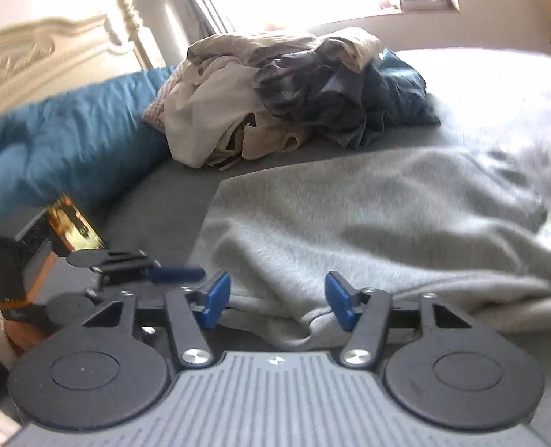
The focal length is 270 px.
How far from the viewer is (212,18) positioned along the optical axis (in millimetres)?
1447

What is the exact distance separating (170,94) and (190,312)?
636 mm

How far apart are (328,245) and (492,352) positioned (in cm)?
23.7

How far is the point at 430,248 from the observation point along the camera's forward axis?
234 mm

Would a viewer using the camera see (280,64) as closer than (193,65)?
Yes

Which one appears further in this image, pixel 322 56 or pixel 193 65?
pixel 193 65

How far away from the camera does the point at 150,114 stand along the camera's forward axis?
58.4 centimetres

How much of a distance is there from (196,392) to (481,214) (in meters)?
0.30

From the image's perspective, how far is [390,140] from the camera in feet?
1.33

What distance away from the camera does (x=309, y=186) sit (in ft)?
1.08

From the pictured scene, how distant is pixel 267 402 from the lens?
1.86 inches

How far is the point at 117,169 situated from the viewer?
1.830 feet

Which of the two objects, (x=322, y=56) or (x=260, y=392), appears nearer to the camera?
(x=260, y=392)

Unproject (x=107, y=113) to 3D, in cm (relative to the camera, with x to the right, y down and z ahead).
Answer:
(-42.1, -27.3, 54.7)

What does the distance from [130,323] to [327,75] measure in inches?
16.01

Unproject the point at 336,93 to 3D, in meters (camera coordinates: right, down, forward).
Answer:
(0.086, -0.186, 0.352)

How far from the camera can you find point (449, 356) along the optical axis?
5.3 cm
